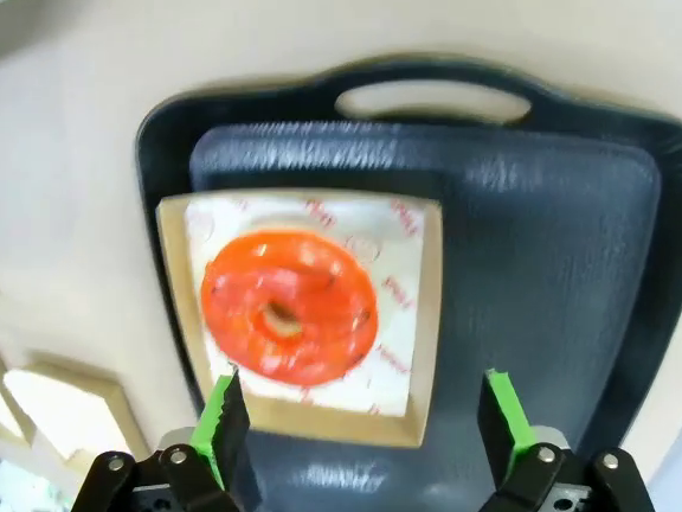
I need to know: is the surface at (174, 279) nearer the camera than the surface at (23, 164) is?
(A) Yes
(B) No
(A)
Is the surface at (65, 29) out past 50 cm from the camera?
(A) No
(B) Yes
(A)
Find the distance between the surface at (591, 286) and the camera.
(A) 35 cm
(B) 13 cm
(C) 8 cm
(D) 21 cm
(D)
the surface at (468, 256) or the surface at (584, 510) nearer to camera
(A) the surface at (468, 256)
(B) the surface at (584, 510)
(B)
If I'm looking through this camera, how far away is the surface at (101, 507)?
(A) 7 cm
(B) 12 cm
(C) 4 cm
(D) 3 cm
(A)
